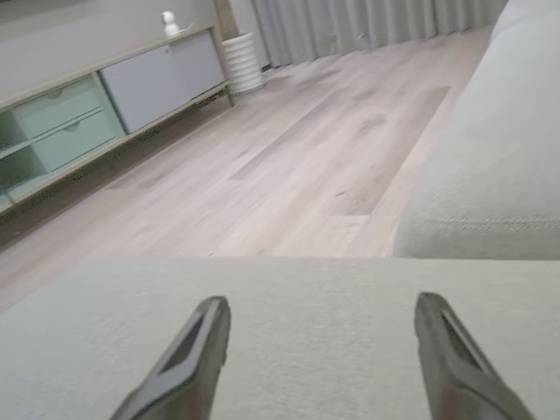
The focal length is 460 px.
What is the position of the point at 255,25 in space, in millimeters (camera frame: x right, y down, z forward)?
(-197, -1531, 4105)

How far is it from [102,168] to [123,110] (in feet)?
1.406

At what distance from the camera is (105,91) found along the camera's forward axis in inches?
92.71

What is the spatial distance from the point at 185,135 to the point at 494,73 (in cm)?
214.3

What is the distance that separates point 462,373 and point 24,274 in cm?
182.3

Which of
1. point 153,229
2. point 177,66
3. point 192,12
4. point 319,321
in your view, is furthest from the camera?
point 192,12

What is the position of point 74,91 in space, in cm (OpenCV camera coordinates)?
(-92.3, -52.7, 221.9)

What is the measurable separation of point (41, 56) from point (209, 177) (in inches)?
44.63

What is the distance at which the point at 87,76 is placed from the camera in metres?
2.278

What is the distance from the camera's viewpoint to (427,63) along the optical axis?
2735mm

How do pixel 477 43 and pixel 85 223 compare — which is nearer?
pixel 85 223

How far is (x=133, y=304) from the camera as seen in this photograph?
18.09 inches

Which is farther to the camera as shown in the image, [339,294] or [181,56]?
[181,56]

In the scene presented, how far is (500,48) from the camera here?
107.0 centimetres

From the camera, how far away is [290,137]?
2.168m

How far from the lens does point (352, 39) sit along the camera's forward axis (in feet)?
12.409

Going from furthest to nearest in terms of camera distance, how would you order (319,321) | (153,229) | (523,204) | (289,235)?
(153,229)
(289,235)
(523,204)
(319,321)

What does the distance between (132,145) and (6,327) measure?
8.521 ft

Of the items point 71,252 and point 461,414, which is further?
point 71,252

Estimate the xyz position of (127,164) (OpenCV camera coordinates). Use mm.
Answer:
(-821, -236, 2605)

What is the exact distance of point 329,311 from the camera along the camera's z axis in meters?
0.346

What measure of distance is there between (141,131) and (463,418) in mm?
2591

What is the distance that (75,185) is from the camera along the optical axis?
98.94 inches
